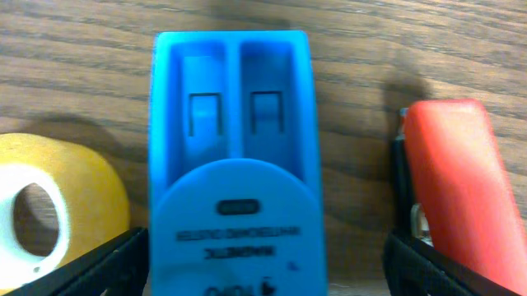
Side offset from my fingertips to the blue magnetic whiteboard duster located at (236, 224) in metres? left 0.007
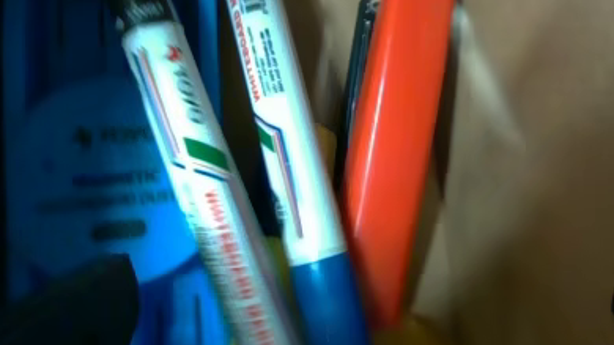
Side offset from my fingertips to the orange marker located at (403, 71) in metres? right 0.009
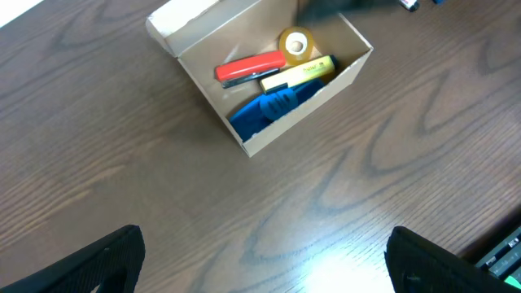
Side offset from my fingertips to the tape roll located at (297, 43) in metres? right 0.053
